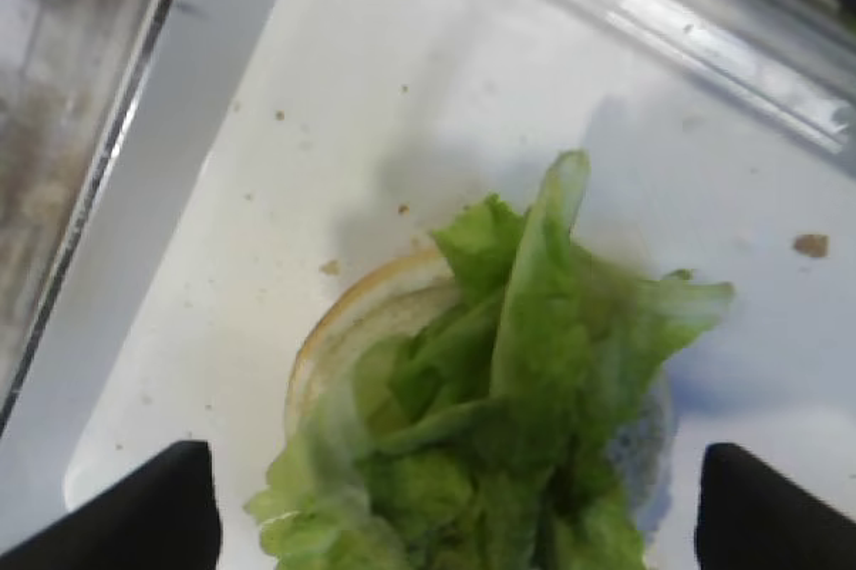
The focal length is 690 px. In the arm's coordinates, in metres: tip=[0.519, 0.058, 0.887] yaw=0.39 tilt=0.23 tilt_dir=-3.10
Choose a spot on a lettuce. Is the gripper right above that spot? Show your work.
Lettuce: at (511, 454)
Spot straight below the gripper: (473, 454)
Error right in the image: about 0.007 m
Error up in the image: about 0.001 m
Image right, in the arm's axes = (cos(yaw), sin(yaw)) = (cos(0.39), sin(0.39)) = (0.925, 0.380)
Image up, in the arm's axes = (-sin(yaw), cos(yaw)) = (-0.380, 0.925)
Move = error right * image right + error up * image up = 0.007 * (0.925, 0.380) + 0.001 * (-0.380, 0.925) = (0.006, 0.004) m
New position = tip + move = (0.519, 0.058) + (0.006, 0.004) = (0.525, 0.062) m
Distance to move = sqrt(0.006^2 + 0.004^2) = 0.007 m
Lined up (within 0.02 m)? 0.007 < 0.02, so yes
